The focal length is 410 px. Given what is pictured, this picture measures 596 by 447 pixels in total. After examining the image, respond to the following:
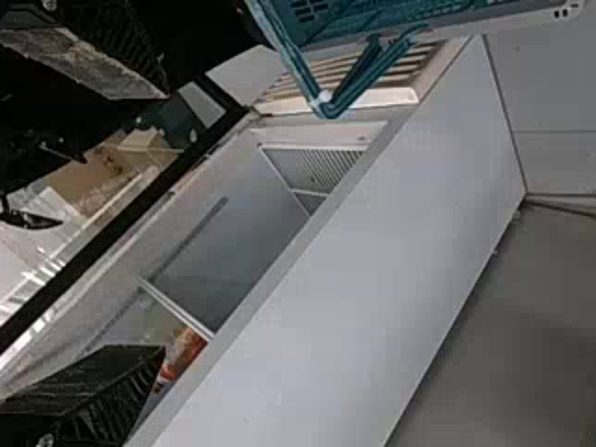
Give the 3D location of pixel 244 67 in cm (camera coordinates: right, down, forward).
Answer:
(-18.6, -55.2, 143.6)

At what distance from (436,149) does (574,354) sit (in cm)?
47.1

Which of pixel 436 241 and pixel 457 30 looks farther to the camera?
pixel 436 241

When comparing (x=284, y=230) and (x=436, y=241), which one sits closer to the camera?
(x=436, y=241)

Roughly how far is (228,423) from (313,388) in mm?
146

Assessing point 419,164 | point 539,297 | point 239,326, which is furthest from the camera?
point 539,297

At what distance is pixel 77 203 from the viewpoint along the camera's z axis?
0.92 metres

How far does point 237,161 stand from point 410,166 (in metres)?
0.52

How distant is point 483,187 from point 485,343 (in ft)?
1.11

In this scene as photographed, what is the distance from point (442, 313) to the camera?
0.83 meters

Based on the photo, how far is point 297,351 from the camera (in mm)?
582

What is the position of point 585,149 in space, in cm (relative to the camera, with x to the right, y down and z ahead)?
(61.6, -15.8, 82.7)

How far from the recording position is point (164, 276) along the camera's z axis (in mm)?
995

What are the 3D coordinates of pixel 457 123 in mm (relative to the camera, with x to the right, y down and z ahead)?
(309, -193, 765)

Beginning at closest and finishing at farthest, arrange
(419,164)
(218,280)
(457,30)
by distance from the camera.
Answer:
(457,30)
(419,164)
(218,280)

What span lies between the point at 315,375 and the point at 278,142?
0.60 m

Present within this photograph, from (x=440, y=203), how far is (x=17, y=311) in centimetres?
87.0

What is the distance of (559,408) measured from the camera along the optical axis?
68.8 cm

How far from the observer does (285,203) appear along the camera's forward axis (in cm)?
119.0

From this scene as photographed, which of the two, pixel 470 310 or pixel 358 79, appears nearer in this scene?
pixel 358 79

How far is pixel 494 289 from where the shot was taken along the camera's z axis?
35.94 inches

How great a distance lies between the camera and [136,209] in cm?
93.9

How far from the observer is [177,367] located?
2.426 feet
